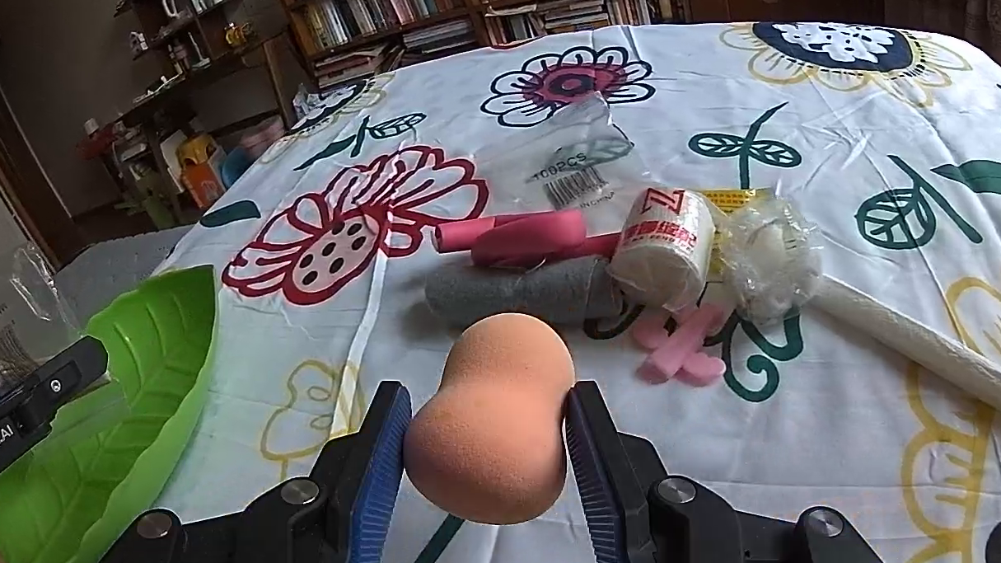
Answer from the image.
From the camera's spot, on which side of the white gauze roll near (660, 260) should I tell someone to look for the peach makeup sponge, left or right?

left

To bring the peach makeup sponge toward the white gauze roll, should the gripper drag it leftward in the image?

no

Sweeping your gaze up the frame from its lower edge, which would you notice first, the peach makeup sponge or the white gauze roll?

the peach makeup sponge

